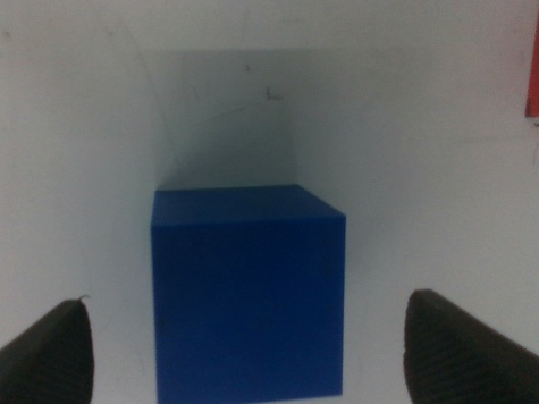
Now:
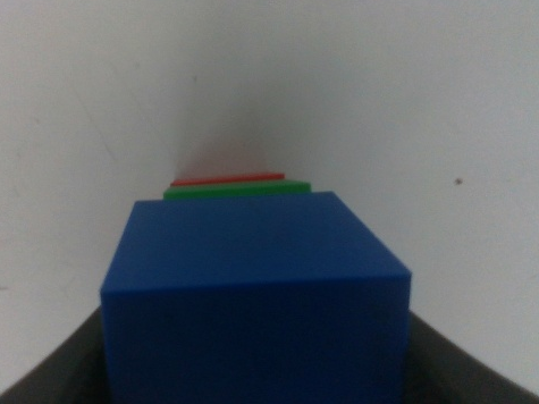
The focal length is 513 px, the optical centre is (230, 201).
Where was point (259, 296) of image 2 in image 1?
moved
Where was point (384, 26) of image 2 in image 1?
out of view
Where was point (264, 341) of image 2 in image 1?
moved
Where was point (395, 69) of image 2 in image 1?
out of view
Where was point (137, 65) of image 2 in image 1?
out of view
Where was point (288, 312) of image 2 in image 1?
moved
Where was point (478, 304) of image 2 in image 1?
out of view
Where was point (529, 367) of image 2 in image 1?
out of view
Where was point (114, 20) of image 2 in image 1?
out of view
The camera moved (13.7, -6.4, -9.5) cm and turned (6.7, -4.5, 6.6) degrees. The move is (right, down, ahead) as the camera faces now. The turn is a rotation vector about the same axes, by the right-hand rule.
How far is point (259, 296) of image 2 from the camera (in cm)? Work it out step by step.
Same point in image 1: it moved, so can't triangulate
Depth: about 9.3 cm
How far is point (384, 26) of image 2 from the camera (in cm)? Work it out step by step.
Same point in image 1: out of view, so can't triangulate
Depth: about 27.0 cm
